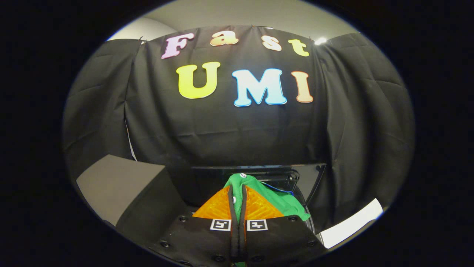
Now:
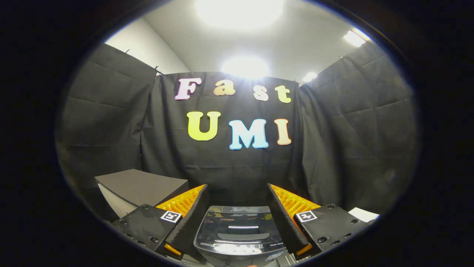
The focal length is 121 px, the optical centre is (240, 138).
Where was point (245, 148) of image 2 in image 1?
[256, 104]
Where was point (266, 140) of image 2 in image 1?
[284, 95]
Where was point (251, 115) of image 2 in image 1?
[261, 65]
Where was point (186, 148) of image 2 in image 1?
[177, 111]
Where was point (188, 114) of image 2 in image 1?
[178, 70]
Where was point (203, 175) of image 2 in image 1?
[202, 144]
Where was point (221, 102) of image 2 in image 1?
[220, 52]
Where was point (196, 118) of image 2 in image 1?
[188, 72]
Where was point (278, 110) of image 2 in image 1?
[295, 62]
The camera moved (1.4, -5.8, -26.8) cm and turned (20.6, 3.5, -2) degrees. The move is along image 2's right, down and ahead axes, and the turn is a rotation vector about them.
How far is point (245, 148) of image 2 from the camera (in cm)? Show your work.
In image 1: (256, 104)
Lens distortion: too large to triangulate
Estimated depth: about 110.9 cm
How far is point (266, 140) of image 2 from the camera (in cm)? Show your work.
In image 1: (284, 95)
Lens distortion: too large to triangulate
Estimated depth: about 115.0 cm
